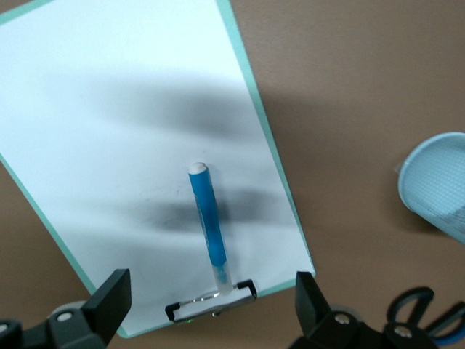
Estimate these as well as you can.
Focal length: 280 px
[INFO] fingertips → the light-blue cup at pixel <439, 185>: 17.9 centimetres
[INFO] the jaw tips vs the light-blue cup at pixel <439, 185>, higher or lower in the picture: lower
